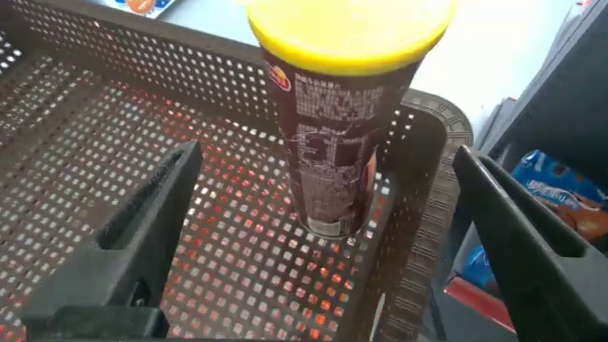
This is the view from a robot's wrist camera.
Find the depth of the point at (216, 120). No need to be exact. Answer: 349 millimetres
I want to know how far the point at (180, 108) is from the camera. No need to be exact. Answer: 358 millimetres
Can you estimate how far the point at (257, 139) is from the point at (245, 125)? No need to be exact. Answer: 21 millimetres
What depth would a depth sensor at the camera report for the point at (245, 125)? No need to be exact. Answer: 342 millimetres
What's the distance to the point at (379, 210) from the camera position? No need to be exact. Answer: 294 millimetres
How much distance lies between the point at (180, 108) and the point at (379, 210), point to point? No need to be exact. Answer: 236 millimetres
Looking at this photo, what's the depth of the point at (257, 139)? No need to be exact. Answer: 336 millimetres
